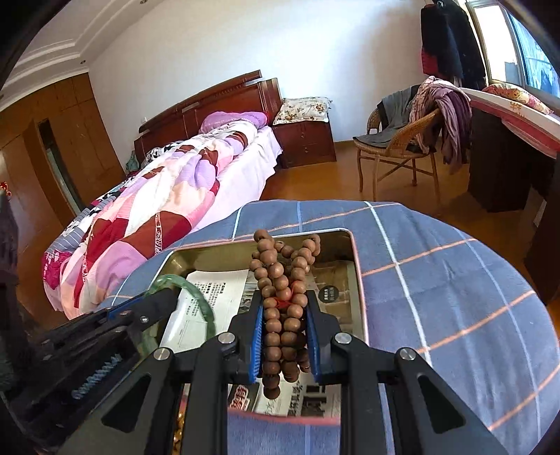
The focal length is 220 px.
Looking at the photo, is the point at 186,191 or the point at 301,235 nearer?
the point at 301,235

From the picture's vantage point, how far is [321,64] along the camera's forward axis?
1.56m

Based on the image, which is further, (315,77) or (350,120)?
(350,120)

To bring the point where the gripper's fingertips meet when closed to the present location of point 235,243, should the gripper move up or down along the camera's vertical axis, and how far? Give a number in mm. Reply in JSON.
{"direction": "up", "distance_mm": 35}

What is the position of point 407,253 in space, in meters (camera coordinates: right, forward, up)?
(0.123, 0.186, -0.013)

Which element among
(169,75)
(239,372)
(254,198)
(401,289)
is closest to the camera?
(239,372)

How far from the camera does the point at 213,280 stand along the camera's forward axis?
0.24m

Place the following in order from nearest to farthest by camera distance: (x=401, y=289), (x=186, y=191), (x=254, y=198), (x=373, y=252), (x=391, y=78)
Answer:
(x=401, y=289) < (x=373, y=252) < (x=186, y=191) < (x=254, y=198) < (x=391, y=78)

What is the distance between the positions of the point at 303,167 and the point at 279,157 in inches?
9.85

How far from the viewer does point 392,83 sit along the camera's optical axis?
1522 millimetres

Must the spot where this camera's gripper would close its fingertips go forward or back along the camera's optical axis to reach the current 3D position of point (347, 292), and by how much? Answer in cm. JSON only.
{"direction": "forward", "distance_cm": 4.9}

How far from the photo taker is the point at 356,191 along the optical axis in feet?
4.63

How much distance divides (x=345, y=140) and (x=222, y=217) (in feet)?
5.79

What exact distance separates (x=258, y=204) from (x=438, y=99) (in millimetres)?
903

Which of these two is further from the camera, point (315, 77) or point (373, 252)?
point (315, 77)

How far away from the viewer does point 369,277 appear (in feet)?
0.61

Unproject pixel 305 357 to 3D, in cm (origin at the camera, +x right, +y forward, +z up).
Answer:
(1.2, 9.5, -5.7)

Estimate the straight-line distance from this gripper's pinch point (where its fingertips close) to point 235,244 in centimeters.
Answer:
9.7

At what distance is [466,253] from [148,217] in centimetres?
86.5

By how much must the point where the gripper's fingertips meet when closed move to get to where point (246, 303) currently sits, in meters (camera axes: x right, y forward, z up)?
(-0.036, 0.072, -0.024)

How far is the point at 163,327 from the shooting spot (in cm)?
19.1

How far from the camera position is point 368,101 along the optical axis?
172.5 cm

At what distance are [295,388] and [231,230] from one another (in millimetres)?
222

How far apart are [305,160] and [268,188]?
0.48 m

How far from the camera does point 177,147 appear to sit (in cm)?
143.4

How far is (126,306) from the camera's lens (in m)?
0.11

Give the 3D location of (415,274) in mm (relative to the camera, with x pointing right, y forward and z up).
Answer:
(121, 168, -30)
